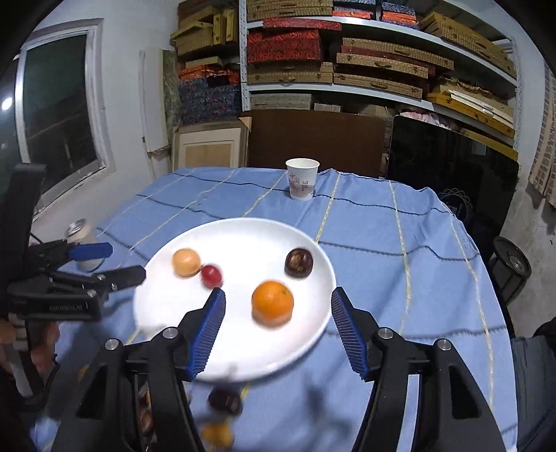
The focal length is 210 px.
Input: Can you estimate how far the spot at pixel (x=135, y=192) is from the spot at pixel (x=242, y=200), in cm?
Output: 126 centimetres
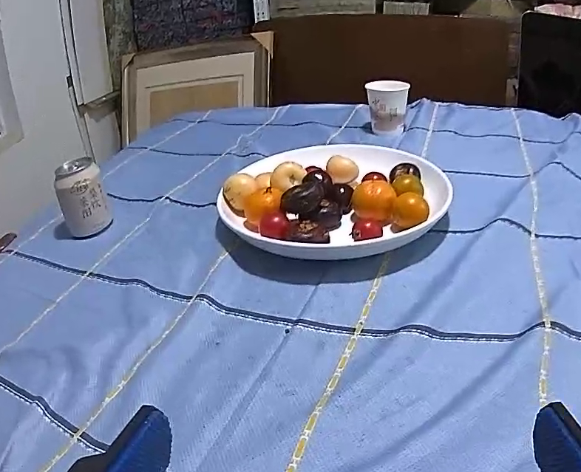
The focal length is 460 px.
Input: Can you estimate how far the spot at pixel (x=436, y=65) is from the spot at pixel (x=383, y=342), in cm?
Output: 134 centimetres
